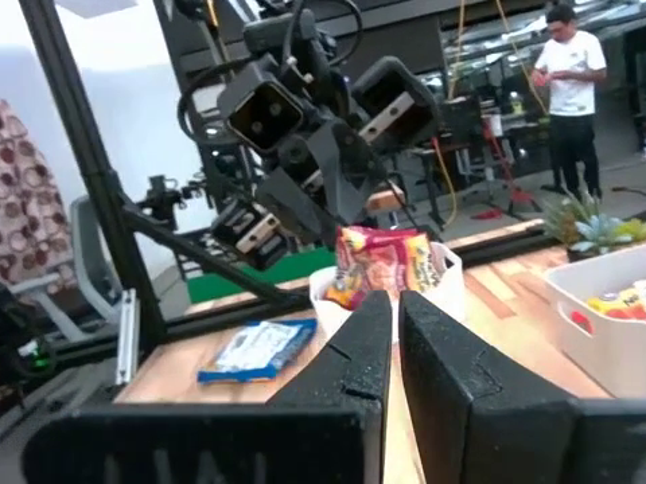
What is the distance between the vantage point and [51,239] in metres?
2.842

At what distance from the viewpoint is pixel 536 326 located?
0.490 m

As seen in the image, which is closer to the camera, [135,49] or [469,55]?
[135,49]

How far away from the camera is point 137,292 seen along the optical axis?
2.409 feet

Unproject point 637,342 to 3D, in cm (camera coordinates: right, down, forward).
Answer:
(23.9, 7.6, 31.2)

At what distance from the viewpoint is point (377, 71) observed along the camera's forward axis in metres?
0.284

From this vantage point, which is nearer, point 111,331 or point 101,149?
point 101,149

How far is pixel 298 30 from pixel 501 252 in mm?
536

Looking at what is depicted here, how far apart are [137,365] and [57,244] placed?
8.477 ft

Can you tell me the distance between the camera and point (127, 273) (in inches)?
28.57

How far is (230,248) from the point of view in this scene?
1.130ft

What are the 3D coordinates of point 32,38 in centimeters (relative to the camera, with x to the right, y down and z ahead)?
(-41.1, -29.0, 65.2)

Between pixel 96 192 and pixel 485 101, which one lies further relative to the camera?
pixel 485 101

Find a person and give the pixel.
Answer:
[572,96]

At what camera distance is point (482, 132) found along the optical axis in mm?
4161

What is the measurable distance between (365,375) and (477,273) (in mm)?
682

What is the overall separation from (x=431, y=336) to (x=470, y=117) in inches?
176.11

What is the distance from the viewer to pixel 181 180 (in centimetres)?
216.6
